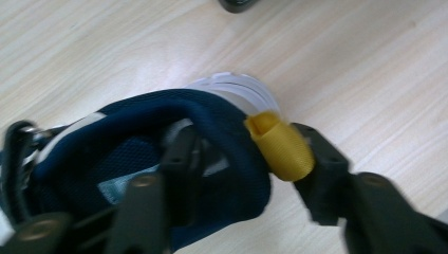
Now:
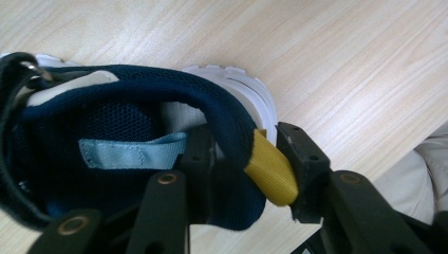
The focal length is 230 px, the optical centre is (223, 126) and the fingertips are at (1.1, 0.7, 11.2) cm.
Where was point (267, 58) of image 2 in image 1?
[297, 109]
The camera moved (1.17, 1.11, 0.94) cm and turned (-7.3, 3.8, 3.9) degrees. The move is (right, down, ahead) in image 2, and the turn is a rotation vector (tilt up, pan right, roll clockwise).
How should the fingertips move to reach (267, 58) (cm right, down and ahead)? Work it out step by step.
Same point in image 1: (297, 109)
Lens distortion: small
Corrected for the turn = (297, 109) rotated by (7.3, -3.8, -3.9) degrees = (279, 75)
Parallax in y = 75 - 58 = 17 px
Pixels from centre = 75 - 126 = -51 px
Depth = (focal length · move down - pixels from centre · move ahead) / parallax = (230 · 1.11 - (-51) · 0.94) / 17 = (255.3 - (-47.94)) / 17 = 303.24 / 17 = 17.8 cm
Right of the camera = (x - centre x) · depth / focal length = (267 - 223) · 17.8 / 230 = 3.4 cm
Down from the camera = (y - centre y) · depth / focal length = (58 - 126) · 17.8 / 230 = -5.3 cm
From the fingertips = (right, down, depth) - fingertips = (3.4, -5.3, 17.8) - (1.1, 0.7, 11.2) = (2.3, -6.0, 6.6) cm
If I closed now, would that point be between the fingertips? no
